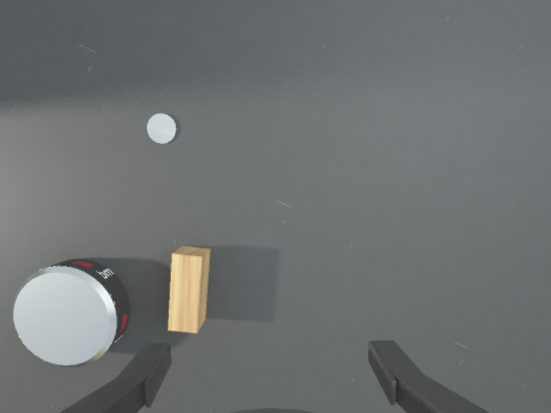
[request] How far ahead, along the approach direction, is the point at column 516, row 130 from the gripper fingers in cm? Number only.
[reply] 14.6
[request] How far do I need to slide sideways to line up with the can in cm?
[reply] left: 15.5
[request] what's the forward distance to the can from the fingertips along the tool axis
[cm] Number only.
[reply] 12.0
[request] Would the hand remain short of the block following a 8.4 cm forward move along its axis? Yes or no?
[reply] Yes.
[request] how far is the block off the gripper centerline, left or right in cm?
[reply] left: 6.2
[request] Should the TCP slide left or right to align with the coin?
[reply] left
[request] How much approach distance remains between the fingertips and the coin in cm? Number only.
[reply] 15.5
